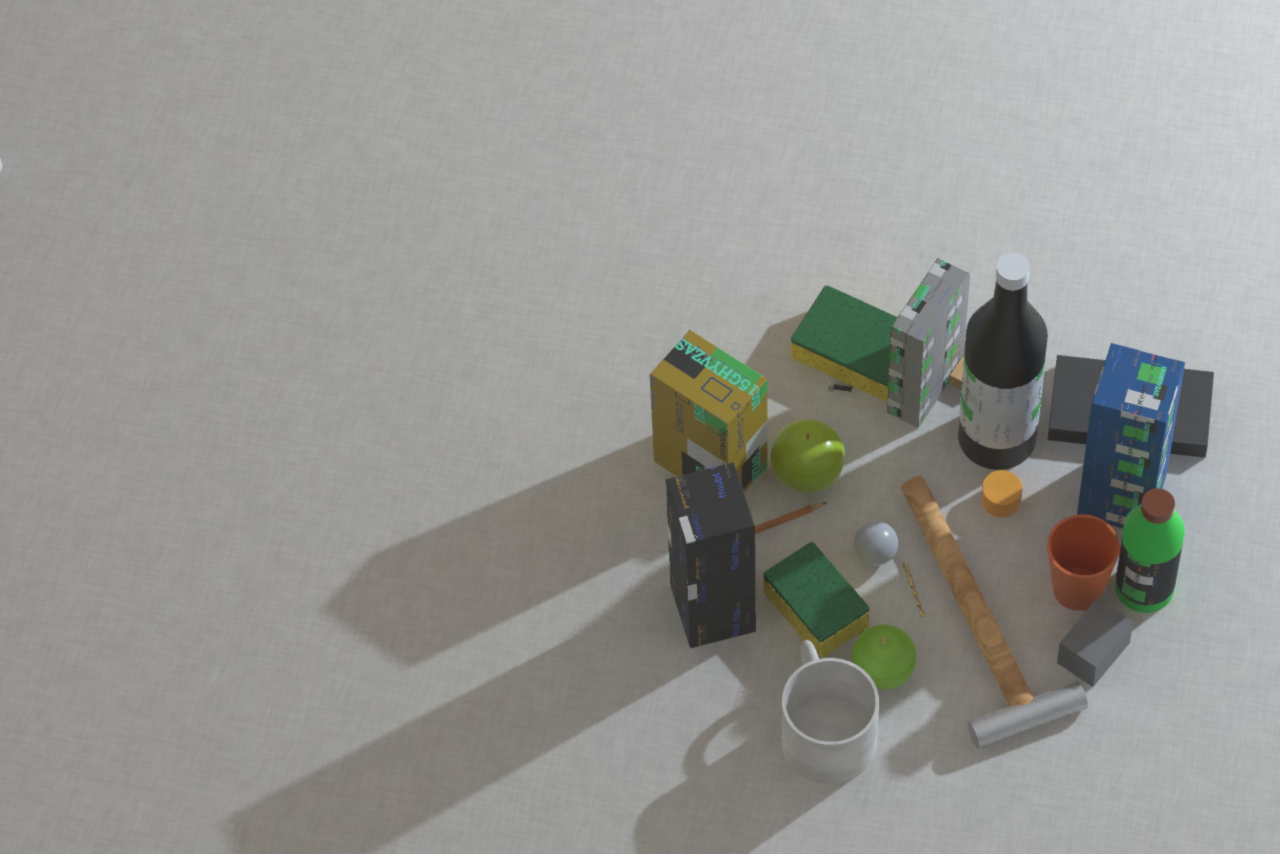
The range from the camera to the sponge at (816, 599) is 3.77 m.
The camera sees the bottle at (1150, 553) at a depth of 3.70 m.
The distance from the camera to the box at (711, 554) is 3.64 m.
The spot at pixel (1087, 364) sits 3.91 m from the camera.
